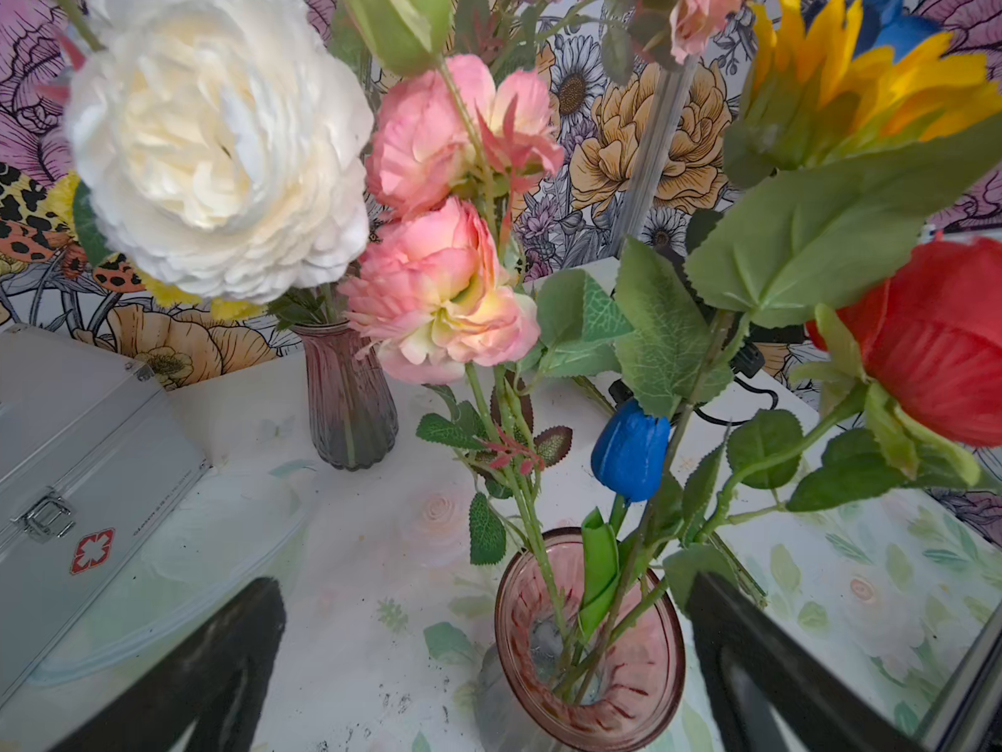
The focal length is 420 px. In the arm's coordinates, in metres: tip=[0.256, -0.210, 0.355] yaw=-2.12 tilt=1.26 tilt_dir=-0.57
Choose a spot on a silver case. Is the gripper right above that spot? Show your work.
Silver case: at (32, 456)
Going straight down, the gripper lands: below the image
Error right in the image: about -0.337 m
Error up in the image: about 0.151 m
Image right, in the arm's axes = (cos(yaw), sin(yaw)) = (cos(-2.12), sin(-2.12)) = (-0.522, -0.853)
Image up, in the arm's axes = (-sin(yaw), cos(yaw)) = (0.853, -0.522)
Move = error right * image right + error up * image up = -0.337 * (-0.522, -0.853) + 0.151 * (0.853, -0.522) = (0.305, 0.209) m
Goal = tip + move = (0.256, -0.210) + (0.305, 0.209) = (0.561, -0.001) m
Length of the move = sqrt(0.305^2 + 0.209^2) = 0.370 m
Lined up (within 0.02 m)? 0.370 >= 0.02, so no
